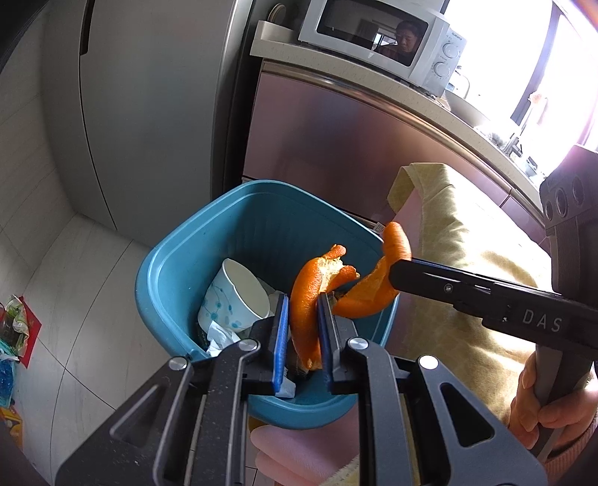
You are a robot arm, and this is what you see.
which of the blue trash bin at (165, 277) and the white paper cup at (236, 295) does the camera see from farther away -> white paper cup
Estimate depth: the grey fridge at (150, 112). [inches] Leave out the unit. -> 14.8
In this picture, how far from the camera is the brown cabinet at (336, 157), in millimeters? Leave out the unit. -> 504
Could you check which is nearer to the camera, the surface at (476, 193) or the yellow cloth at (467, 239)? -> yellow cloth at (467, 239)
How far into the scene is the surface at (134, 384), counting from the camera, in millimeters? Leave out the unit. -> 504
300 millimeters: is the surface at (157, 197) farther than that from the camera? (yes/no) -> yes
